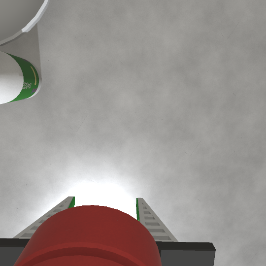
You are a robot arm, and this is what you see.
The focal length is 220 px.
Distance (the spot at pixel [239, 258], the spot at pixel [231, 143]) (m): 0.226
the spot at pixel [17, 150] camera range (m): 0.305
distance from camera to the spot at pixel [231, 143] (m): 0.354
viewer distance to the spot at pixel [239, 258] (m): 0.409
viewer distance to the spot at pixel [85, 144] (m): 0.318
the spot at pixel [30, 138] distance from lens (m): 0.304
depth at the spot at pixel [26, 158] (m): 0.309
